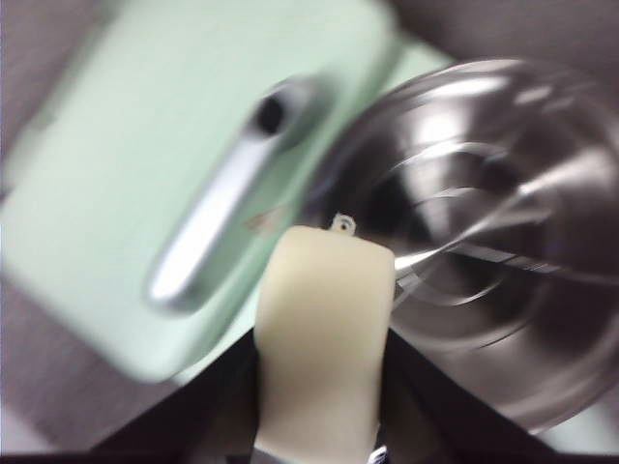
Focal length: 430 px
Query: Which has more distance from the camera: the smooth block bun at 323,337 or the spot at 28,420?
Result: The spot at 28,420.
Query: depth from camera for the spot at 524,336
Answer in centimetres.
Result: 21.5 centimetres.
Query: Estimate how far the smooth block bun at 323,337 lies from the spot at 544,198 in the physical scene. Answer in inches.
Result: 6.9 inches.
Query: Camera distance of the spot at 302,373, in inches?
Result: 4.0 inches.
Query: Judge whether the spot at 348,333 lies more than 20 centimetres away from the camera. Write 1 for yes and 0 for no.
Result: 0
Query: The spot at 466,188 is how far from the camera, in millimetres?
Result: 243 millimetres.
